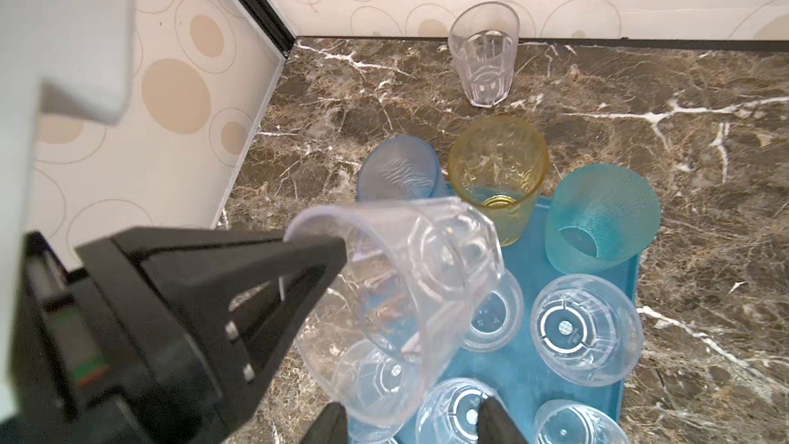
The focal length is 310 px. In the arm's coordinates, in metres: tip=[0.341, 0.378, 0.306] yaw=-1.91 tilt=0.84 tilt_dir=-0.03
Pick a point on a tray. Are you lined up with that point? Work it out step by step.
Tray: pixel (510, 368)
Going straight down, the gripper lands at: (490, 368)
Error right in the image: about 0.021 m
Error up in the image: about 0.000 m
Image right, in the arm's axes = (cos(yaw), sin(yaw)) = (cos(-1.91), sin(-1.91)) = (-0.333, -0.943)
Image up, in the arm's axes = (-sin(yaw), cos(yaw)) = (0.943, -0.333)
Move = error right * image right + error up * image up = 0.021 * (-0.333, -0.943) + 0.000 * (0.943, -0.333) = (-0.007, -0.020) m
Goal = tip + move = (0.341, 0.378) + (-0.007, -0.020) = (0.334, 0.358) m
Distance to move = sqrt((-0.007)^2 + (-0.020)^2) = 0.021 m
Lined up (within 0.02 m)? 0.021 >= 0.02, so no
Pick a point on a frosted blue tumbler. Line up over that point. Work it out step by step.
Frosted blue tumbler: pixel (603, 223)
Going straight down, the gripper lands at: (490, 368)
Error right in the image: about 0.121 m
Error up in the image: about 0.126 m
Image right, in the arm's axes = (cos(yaw), sin(yaw)) = (cos(-1.91), sin(-1.91)) = (-0.333, -0.943)
Image up, in the arm's axes = (-sin(yaw), cos(yaw)) = (0.943, -0.333)
Move = error right * image right + error up * image up = 0.121 * (-0.333, -0.943) + 0.126 * (0.943, -0.333) = (0.079, -0.156) m
Goal = tip + move = (0.341, 0.378) + (0.079, -0.156) = (0.420, 0.222) m
Distance to move = sqrt(0.079^2 + (-0.156)^2) = 0.175 m
Already lined up (within 0.02 m)? 0.175 >= 0.02, so no
